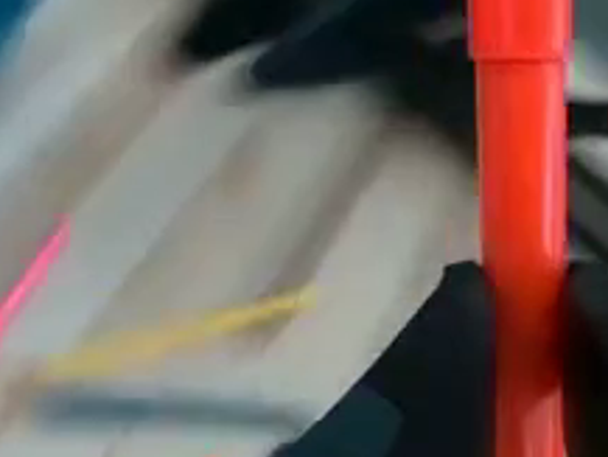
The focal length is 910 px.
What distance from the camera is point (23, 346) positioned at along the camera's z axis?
47.0 cm

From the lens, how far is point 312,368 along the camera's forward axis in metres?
0.531

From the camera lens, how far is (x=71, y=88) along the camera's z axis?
1.775 feet

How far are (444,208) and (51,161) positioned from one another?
0.849ft

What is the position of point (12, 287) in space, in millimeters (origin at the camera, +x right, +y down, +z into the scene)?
(-142, 28, 479)

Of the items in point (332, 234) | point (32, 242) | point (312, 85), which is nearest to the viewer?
point (312, 85)

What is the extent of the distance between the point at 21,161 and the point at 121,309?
9.7cm

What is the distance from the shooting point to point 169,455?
0.477 m

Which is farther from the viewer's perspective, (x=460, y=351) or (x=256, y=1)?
(x=256, y=1)

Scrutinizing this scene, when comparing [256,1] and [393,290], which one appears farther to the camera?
[393,290]

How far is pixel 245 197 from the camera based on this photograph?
22.07 inches

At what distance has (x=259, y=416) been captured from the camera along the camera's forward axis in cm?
50.6

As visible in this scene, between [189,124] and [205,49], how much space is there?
14.8cm

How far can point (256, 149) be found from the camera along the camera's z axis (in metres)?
0.579

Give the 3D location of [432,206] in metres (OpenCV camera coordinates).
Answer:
(0.090, -0.016, 0.624)

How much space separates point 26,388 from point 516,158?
0.406 meters

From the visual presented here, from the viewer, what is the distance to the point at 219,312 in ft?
1.711

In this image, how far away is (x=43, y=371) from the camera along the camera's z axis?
1.538 feet

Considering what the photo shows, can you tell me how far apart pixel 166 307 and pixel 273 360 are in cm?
6.6

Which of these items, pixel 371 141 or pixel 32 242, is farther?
pixel 371 141

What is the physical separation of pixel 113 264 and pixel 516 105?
17.00 inches

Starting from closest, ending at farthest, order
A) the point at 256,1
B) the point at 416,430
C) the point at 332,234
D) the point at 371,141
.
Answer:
the point at 416,430
the point at 256,1
the point at 332,234
the point at 371,141

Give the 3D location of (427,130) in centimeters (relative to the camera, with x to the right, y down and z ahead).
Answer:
(9.0, -7.1, 65.2)
